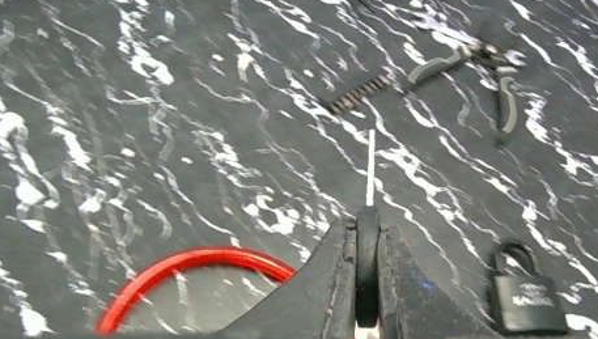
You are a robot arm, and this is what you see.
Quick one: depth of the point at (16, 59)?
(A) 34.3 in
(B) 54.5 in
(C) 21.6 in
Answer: C
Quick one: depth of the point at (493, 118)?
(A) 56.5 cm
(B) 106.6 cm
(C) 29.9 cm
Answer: A
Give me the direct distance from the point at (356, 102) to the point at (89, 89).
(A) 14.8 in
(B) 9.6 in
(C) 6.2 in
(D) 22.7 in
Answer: B
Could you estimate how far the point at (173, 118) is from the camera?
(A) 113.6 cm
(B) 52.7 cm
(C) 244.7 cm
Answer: B
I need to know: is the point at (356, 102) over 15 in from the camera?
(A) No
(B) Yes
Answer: B
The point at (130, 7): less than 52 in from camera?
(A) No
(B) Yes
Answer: B
